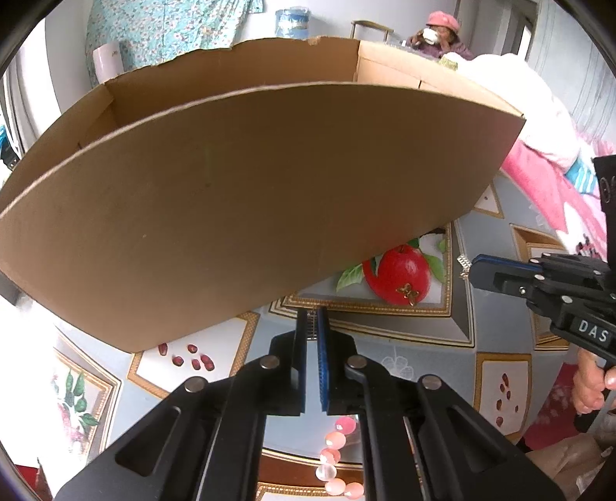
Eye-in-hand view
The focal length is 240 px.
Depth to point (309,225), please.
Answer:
Its depth is about 0.089 m.
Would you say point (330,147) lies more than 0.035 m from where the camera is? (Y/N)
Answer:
Y
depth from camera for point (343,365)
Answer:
0.080 m or so.
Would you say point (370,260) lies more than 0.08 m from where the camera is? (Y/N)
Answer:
Y
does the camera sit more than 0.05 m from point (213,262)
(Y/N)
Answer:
Y
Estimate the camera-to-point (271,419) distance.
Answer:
Maybe 0.097 m.
